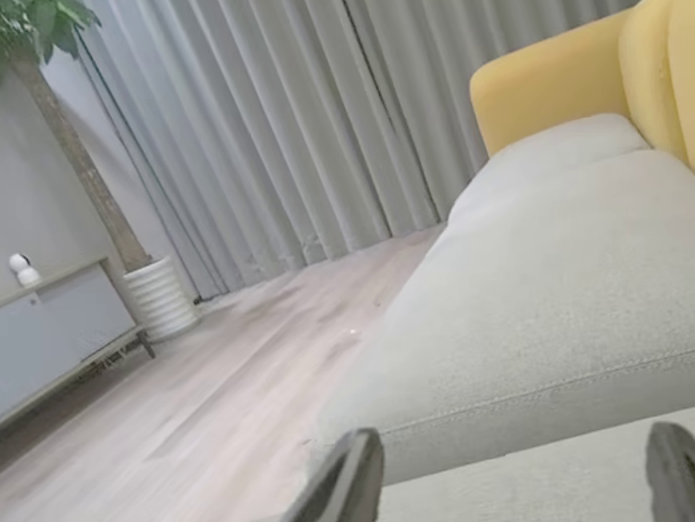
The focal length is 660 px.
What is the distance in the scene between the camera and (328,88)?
3.915 m

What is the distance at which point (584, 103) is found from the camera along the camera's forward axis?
266.7cm

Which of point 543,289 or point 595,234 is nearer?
point 543,289

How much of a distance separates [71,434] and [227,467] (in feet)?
3.824

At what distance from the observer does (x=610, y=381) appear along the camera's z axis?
0.555 metres

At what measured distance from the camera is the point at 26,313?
2798 mm

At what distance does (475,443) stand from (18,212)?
3.258 m

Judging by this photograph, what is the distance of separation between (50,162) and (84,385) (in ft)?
3.683

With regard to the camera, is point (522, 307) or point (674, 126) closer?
point (522, 307)

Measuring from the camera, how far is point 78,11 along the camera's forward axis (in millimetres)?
3402

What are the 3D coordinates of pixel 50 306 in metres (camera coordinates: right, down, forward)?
(-1.143, 0.199, 2.918)

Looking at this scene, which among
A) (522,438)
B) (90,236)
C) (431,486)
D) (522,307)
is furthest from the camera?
(90,236)

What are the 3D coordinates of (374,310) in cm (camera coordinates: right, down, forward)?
(10.0, 18.5, 256.1)

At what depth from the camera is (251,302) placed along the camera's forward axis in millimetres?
3786

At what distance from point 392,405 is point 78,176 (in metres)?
3.265

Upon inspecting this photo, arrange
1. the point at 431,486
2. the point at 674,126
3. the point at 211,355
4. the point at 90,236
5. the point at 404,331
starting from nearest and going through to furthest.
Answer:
the point at 431,486 → the point at 404,331 → the point at 674,126 → the point at 211,355 → the point at 90,236

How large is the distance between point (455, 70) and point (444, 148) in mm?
400

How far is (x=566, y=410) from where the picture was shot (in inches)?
22.26

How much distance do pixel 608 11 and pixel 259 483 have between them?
2.993 metres

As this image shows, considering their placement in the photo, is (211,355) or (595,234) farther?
(211,355)

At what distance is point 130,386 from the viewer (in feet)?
9.765

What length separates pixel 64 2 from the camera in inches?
133.79

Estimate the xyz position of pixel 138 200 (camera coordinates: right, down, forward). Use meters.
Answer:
(-1.164, -0.313, 4.290)
